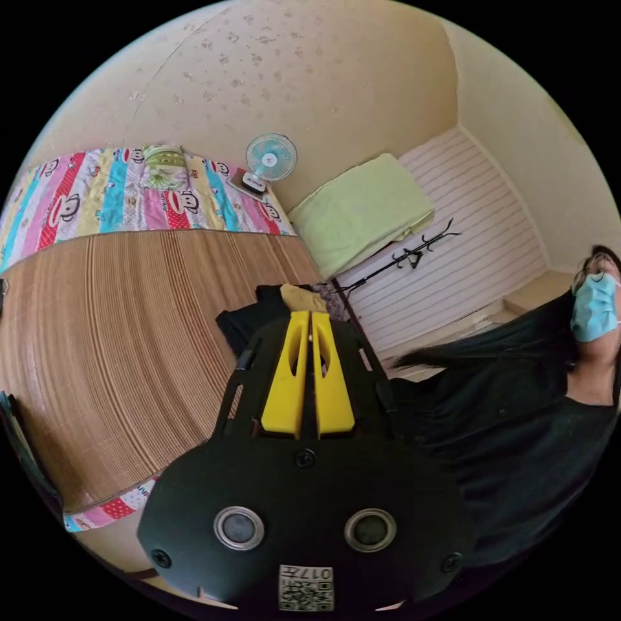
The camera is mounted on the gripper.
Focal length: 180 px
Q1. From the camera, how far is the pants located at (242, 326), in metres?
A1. around 0.73 meters

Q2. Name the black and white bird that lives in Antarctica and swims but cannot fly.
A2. The penguin

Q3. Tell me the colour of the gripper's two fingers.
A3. Bright yellow

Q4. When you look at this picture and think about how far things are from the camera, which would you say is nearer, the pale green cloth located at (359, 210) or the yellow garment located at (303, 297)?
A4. the yellow garment

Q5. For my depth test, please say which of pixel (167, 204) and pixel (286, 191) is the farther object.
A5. pixel (286, 191)

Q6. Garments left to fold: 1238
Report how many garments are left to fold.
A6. 1238 garments

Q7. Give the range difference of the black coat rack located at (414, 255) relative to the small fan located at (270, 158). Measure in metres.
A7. around 1.22 meters

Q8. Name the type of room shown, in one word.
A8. Bedroom

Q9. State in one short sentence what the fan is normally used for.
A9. It is used to move air and keep people cool.

